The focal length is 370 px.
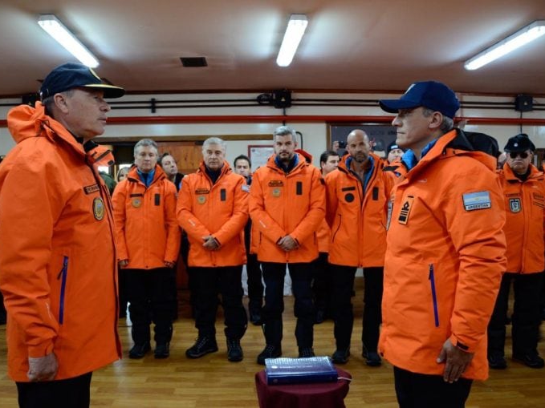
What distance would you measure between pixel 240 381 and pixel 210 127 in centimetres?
428

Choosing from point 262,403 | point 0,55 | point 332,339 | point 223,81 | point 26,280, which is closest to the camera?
point 26,280

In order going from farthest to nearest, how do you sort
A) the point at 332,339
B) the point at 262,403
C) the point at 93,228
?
the point at 332,339 > the point at 262,403 > the point at 93,228

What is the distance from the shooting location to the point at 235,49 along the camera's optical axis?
4.51 meters

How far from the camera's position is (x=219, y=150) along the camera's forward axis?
3255 mm

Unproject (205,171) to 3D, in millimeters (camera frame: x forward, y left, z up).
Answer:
(3258, 605, 295)

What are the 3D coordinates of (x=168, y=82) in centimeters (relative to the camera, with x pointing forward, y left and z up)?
(560, 161, 189)

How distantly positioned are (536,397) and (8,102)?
7.69 m

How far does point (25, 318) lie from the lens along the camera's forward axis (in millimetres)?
1073

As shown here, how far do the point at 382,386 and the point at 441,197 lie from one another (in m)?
1.97

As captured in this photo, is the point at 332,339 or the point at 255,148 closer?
the point at 332,339

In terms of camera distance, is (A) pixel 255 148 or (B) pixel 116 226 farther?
(A) pixel 255 148

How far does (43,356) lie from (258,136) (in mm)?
5224

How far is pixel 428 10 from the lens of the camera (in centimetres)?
370

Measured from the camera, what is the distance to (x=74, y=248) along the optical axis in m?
1.24

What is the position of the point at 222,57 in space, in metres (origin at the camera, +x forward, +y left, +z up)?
(4.74, 0.65, 1.91)

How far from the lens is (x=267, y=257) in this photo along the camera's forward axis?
9.70 ft

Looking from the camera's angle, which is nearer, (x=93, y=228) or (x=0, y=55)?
(x=93, y=228)

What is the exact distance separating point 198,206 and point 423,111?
2.18m

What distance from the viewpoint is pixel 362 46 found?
454 cm

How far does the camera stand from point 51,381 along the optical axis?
122cm

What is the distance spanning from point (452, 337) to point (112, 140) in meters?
5.94

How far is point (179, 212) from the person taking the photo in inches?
126
